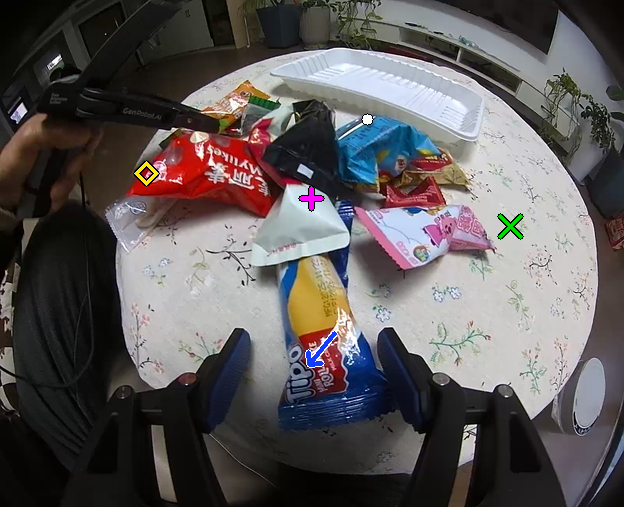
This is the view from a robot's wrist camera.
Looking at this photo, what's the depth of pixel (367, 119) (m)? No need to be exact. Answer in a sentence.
From the viewpoint of this photo, pixel (367, 119) is 0.15 m away.
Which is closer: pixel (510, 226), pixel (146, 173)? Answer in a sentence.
Comparing pixel (510, 226) with pixel (146, 173), the nearer to the camera is pixel (146, 173).
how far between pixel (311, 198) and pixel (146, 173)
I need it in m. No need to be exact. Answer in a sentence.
The straight-line distance between pixel (311, 198) and pixel (146, 173) is 0.12 m.
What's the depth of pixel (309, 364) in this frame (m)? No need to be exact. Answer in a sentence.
The picture puts pixel (309, 364) at a depth of 0.10 m.
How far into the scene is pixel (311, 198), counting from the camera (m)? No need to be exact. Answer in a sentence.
The depth at pixel (311, 198) is 0.13 m.
